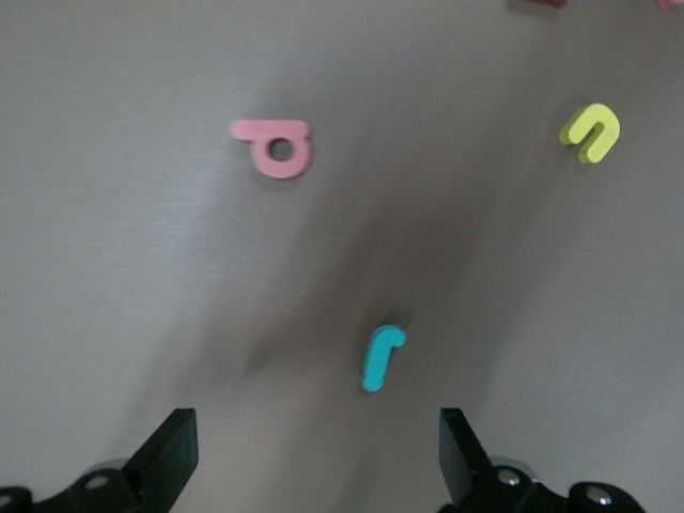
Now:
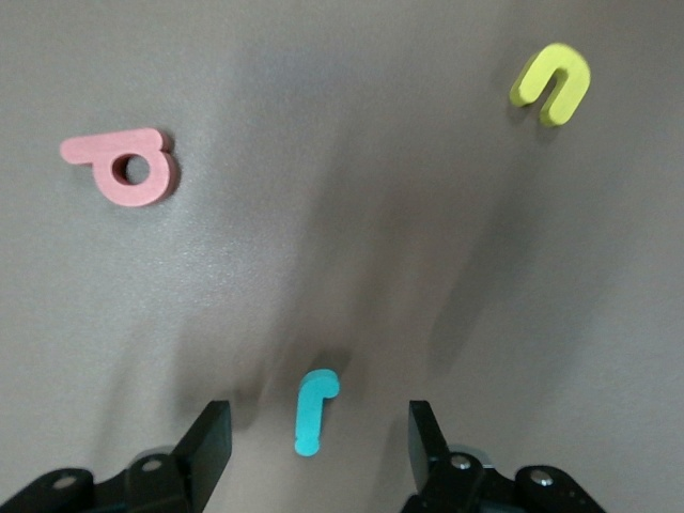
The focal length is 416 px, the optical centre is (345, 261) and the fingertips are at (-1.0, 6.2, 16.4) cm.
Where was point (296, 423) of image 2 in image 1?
[365, 364]
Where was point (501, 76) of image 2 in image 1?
[555, 121]
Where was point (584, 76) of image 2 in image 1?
[615, 130]
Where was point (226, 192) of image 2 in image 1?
[342, 177]
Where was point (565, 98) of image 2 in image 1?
[600, 144]
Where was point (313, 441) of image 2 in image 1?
[378, 380]
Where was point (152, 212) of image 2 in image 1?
[285, 184]
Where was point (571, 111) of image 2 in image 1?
[602, 154]
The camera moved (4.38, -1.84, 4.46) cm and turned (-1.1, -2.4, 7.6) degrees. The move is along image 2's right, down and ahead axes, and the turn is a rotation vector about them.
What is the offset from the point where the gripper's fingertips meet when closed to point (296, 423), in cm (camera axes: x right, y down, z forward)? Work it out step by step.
In image 1: (365, 364)
Lens distortion: small
Without the rotation = (365, 364) rotated by (1.1, 2.4, -7.6) degrees = (395, 351)
Parallax in x = 395 - 296 = 99 px
Pixels from centre = 395 - 345 = 50 px
Depth = (focal length * move right - pixels from centre * move ahead) / parallax = (416 * 4.38 - 50 * 4.46) / 99 = (1822.08 - 223) / 99 = 1599.08 / 99 = 16.2 cm
Right of the camera = (x - centre x) * depth / focal length = (296 - 345) * 16.2 / 416 = -1.9 cm
Down from the camera = (y - centre y) * depth / focal length = (423 - 261) * 16.2 / 416 = 6.3 cm
Offset = (right, down, depth) - fingertips = (-1.9, 6.3, 16.2) - (-1.0, 6.2, 16.4) = (-0.9, 0.1, -0.2) cm
Between the fingers? yes
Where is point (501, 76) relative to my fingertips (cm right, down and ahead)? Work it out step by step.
In image 1: (555, 121)
Lens distortion: small
Without the rotation = (555, 121) rotated by (1.1, 2.4, -7.6) degrees = (557, 80)
Parallax in x = 557 - 501 = 56 px
Pixels from centre = 557 - 345 = 212 px
Depth = (focal length * move right - pixels from centre * move ahead) / parallax = (416 * 4.38 - 212 * 4.46) / 56 = (1822.08 - 945.52) / 56 = 876.56 / 56 = 15.7 cm
Right of the camera = (x - centre x) * depth / focal length = (501 - 345) * 15.7 / 416 = 5.9 cm
Down from the camera = (y - centre y) * depth / focal length = (76 - 261) * 15.7 / 416 = -7.0 cm
Offset = (right, down, depth) - fingertips = (5.9, -7.0, 15.7) - (-1.0, 6.2, 16.4) = (6.9, -13.2, -0.7) cm
Between the fingers? no
